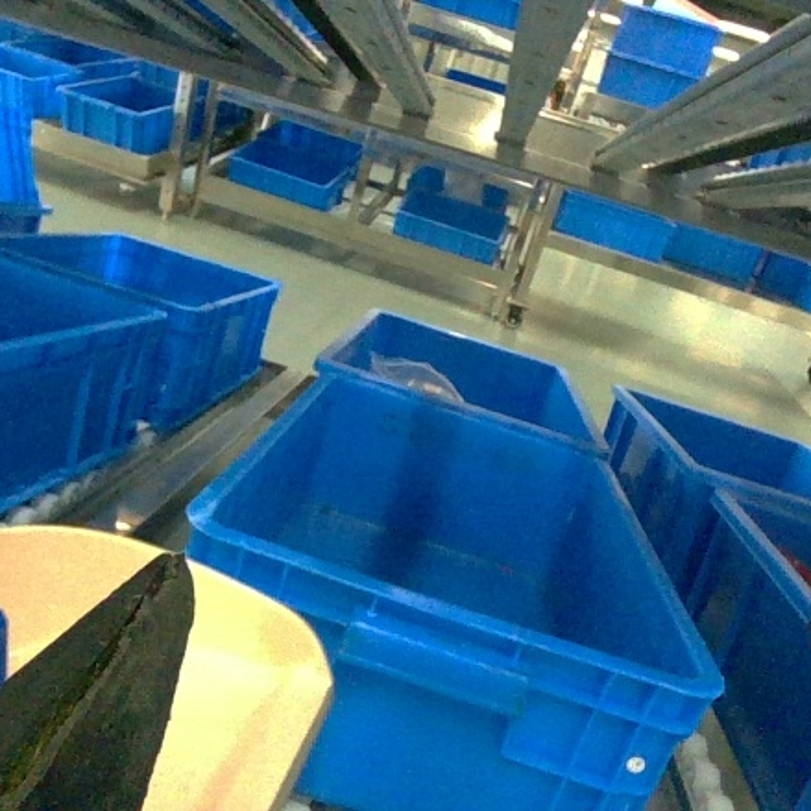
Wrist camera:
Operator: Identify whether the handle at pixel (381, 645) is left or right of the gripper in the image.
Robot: left
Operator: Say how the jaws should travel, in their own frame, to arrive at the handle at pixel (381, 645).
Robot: Left: 2.4 cm, down: 24.6 cm, forward: 18.8 cm
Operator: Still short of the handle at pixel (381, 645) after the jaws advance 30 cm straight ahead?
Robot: Nope
